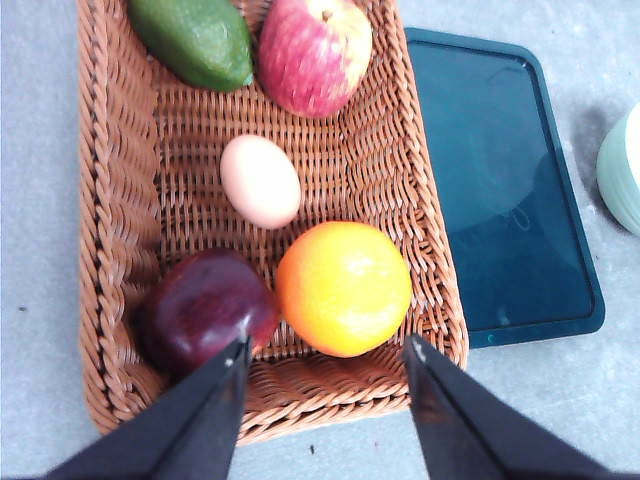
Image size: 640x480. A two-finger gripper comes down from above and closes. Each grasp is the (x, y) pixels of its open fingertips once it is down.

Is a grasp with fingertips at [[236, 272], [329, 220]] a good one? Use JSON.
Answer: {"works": false, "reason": "slips"}

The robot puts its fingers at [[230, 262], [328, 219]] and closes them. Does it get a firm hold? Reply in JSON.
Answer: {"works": false, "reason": "slips"}

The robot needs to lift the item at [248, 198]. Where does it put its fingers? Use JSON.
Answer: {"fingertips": [[189, 200], [309, 176]]}

